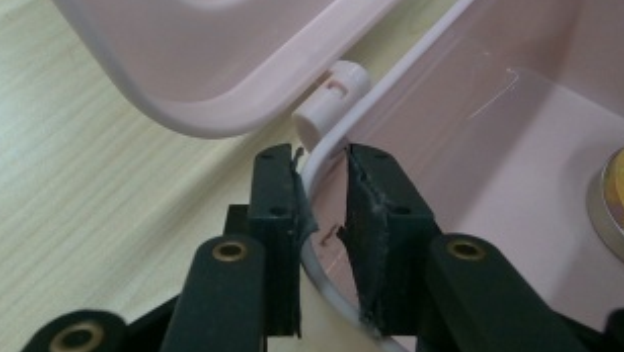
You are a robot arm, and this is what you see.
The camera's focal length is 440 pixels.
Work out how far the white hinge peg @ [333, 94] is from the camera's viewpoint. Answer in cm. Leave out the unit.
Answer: 12.3
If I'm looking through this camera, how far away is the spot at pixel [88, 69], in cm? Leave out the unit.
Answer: 26.6
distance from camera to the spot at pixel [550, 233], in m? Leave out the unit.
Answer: 0.223
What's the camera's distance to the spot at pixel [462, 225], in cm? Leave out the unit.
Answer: 22.3
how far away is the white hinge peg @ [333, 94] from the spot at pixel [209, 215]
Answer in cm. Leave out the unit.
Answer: 12.4
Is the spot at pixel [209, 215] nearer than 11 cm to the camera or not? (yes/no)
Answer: no
